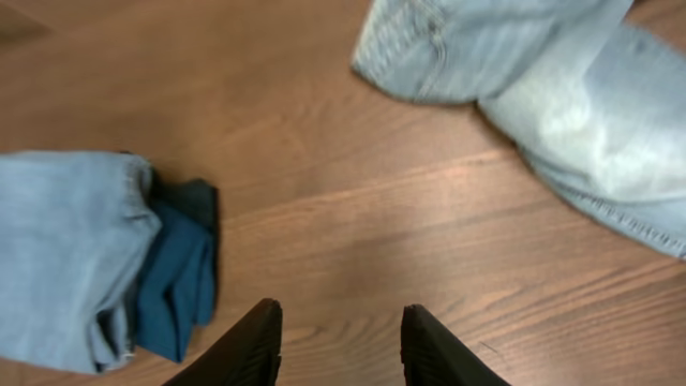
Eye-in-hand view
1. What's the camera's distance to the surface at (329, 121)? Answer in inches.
The depth is 18.3in.
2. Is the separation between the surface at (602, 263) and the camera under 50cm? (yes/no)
yes
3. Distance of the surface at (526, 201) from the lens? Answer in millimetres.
Its depth is about 412mm.
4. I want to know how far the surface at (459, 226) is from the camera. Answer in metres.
Roughly 0.422m.
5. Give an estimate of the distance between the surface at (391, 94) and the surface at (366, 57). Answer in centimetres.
I'd say 5.8cm.
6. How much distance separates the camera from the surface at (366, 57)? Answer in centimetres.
Estimated at 43.1cm.
